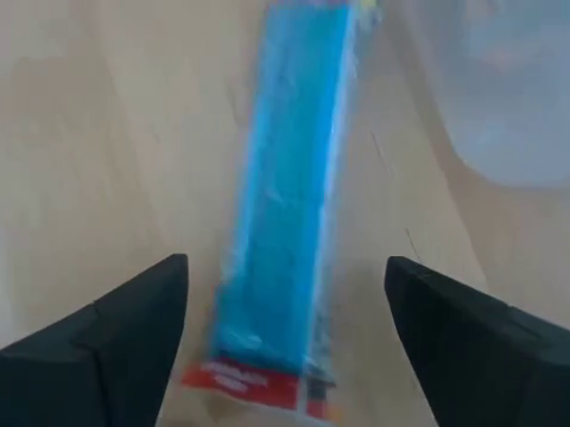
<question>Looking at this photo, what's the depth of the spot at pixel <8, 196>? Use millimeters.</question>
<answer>117 millimeters</answer>
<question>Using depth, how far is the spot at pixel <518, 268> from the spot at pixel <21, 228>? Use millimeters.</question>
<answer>158 millimeters</answer>
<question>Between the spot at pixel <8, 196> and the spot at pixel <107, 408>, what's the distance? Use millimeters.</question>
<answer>92 millimeters</answer>
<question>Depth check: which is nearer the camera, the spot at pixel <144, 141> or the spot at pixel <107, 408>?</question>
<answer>The spot at pixel <107, 408></answer>
